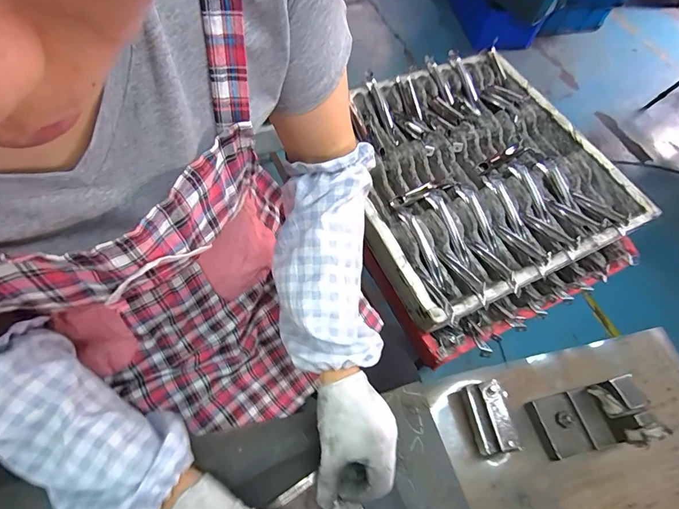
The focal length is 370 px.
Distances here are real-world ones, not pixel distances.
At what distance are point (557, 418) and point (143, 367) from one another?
48.2 cm

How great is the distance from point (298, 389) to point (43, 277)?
0.361 metres

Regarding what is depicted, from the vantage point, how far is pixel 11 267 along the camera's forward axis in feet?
0.739

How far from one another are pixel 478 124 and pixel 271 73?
698 millimetres

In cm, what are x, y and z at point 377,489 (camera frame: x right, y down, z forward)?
(3.5, 21.6, 34.0)

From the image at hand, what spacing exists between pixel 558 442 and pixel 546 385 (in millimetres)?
66

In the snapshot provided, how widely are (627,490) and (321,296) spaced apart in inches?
15.73

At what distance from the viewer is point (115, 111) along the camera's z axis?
21.4cm

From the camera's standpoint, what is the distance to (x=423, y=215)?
73.2cm

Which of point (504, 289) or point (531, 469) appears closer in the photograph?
point (531, 469)

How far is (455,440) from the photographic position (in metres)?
0.427

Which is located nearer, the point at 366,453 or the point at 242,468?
the point at 366,453

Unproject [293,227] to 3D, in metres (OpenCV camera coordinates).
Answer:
(-0.052, -0.030, 0.423)

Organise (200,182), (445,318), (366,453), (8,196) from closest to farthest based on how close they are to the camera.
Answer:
(8,196)
(200,182)
(366,453)
(445,318)

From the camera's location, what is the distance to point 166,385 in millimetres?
439

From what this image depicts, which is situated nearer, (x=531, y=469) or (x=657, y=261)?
(x=531, y=469)

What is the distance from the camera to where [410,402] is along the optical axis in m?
0.441

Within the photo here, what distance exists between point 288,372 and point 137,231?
34.9cm

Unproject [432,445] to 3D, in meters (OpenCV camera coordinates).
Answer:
(0.104, 0.214, 0.420)

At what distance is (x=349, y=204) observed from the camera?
16.34 inches

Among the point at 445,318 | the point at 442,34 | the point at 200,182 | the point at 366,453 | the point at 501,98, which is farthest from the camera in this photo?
the point at 442,34

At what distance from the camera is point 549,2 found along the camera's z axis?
169.9 centimetres

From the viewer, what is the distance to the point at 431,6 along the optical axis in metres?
2.109
